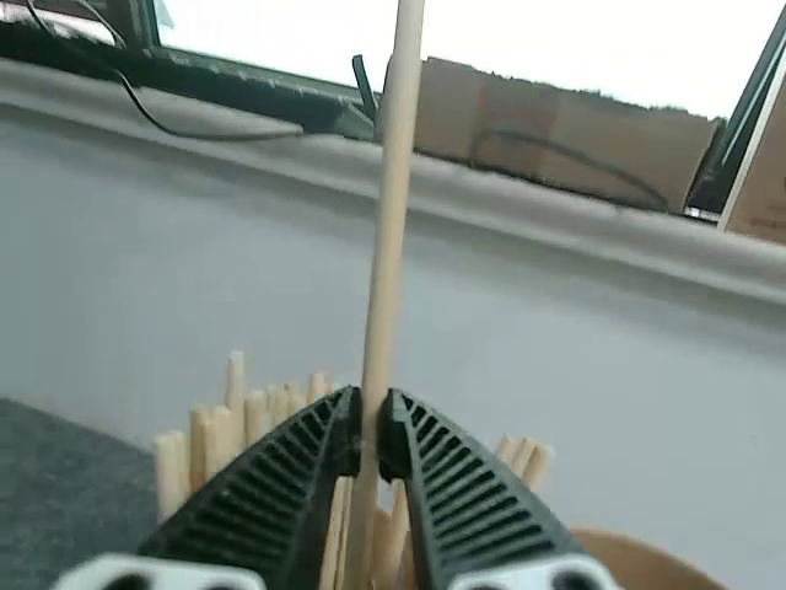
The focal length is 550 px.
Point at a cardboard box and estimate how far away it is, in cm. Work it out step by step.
Position in the image: (475, 113)
Edges: (549, 183), (570, 91)
Size in the image = √((570 − 549)² + (183 − 91)²) = 94 px
Actual size ≈ 5.0 cm
Distance = focal length × actual size ÷ size in the image = 550 × 5.0 ÷ 94 = 29.3 cm
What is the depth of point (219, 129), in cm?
35.0
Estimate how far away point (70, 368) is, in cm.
45.7
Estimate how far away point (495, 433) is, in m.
0.378
